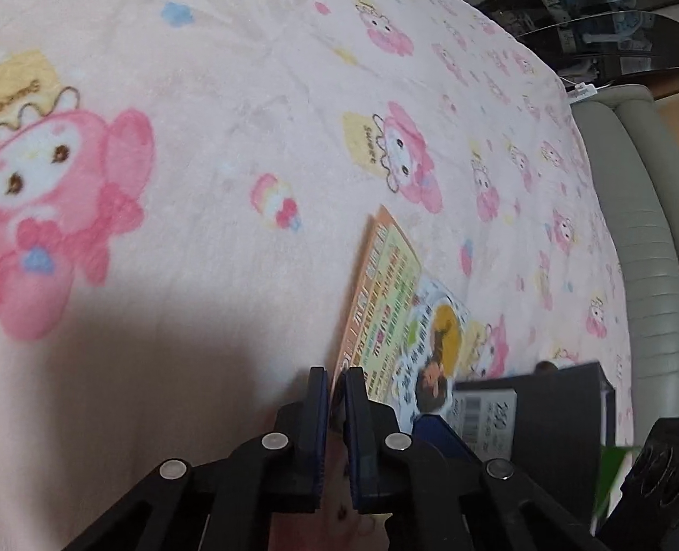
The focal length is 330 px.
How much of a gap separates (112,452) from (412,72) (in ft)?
1.107

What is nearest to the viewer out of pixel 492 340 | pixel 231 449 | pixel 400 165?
pixel 231 449

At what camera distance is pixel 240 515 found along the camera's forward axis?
0.051 m

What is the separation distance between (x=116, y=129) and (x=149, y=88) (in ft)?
0.081

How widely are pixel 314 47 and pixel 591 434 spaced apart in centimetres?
28.3

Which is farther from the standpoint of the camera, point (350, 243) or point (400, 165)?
point (400, 165)

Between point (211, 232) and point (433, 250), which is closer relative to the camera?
point (211, 232)

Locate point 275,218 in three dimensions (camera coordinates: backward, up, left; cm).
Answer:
(-13.2, 2.4, 2.6)

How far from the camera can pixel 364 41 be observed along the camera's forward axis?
0.221 meters

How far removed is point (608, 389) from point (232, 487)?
0.197 m

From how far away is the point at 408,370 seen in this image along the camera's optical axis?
0.162 m

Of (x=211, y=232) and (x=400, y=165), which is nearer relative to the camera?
(x=211, y=232)

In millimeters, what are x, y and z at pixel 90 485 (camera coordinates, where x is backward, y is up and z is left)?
(-63, -63, 76)

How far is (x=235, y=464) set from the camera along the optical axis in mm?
67

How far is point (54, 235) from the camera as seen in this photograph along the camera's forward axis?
74mm

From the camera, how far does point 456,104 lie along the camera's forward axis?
1.047 feet

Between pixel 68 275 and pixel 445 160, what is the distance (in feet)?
0.861

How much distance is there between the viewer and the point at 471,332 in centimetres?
23.7

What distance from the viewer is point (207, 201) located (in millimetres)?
114

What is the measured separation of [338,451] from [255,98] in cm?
16.2

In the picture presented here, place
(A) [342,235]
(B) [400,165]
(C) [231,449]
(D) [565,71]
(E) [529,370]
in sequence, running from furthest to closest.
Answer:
(D) [565,71] → (E) [529,370] → (B) [400,165] → (A) [342,235] → (C) [231,449]

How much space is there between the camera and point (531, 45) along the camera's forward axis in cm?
127.6

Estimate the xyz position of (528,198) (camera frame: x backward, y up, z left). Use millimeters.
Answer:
(-421, 117, -278)
